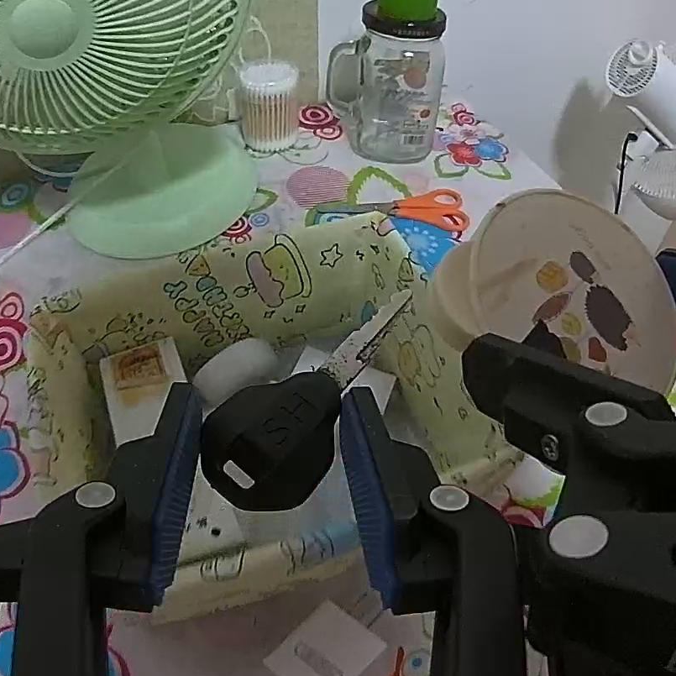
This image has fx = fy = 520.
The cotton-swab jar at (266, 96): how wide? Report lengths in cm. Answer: Looks like 5.5 cm.
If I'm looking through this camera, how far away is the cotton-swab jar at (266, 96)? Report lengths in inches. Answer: Somewhere near 17.5 in.
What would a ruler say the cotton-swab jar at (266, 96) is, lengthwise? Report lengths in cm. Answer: It's 8.6 cm long.
